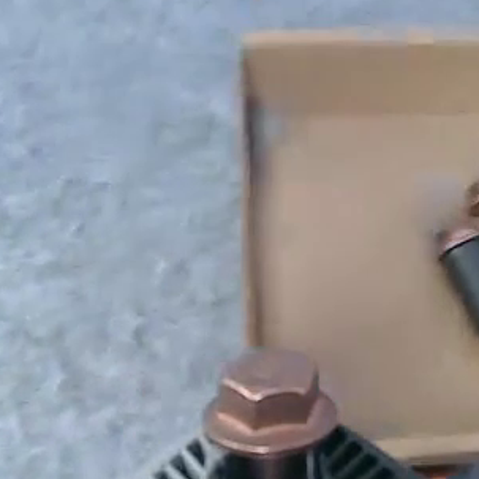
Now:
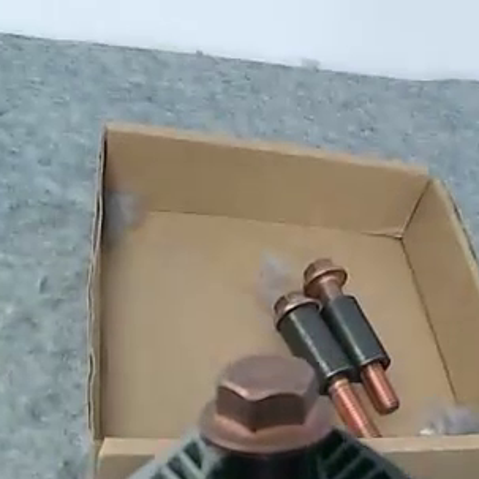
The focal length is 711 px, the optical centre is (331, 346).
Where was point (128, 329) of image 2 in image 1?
[279, 274]
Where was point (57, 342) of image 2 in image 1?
[213, 290]
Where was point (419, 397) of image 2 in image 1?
out of view
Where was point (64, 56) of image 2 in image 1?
out of view
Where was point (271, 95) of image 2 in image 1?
out of view
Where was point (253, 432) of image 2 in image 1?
moved
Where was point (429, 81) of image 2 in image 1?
out of view
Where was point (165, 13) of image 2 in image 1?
out of view
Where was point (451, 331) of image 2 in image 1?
out of view
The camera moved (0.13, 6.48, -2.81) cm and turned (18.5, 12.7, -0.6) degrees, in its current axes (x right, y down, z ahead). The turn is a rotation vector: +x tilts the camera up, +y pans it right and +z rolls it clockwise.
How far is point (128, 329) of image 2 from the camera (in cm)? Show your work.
In image 1: (279, 274)
Lens distortion: small
With the camera's turn undone = (279, 274) rotated by (-18.5, -12.7, 0.6) degrees = (111, 508)
Disparity in y = 508 - 329 = 179 px
Pixels from centre = 508 - 346 = 162 px
Depth = (focal length × move down - pixels from centre × move ahead) / disparity = (711 × 6.48 - 162 × (-2.81)) / 179 = (4607.28 - (-455.22)) / 179 = 5062.5 / 179 = 28.3 cm
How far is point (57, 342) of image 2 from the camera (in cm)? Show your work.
In image 1: (213, 290)
Lens distortion: small
With the camera's turn undone = (213, 290) rotated by (-18.5, -12.7, 0.6) degrees = (34, 526)
Disparity in y = 526 - 342 = 184 px
Pixels from centre = 526 - 346 = 180 px
Depth = (focal length × move down - pixels from centre × move ahead) / disparity = (711 × 6.48 - 180 × (-2.81)) / 184 = (4607.28 - (-505.8)) / 184 = 5113.08 / 184 = 27.8 cm
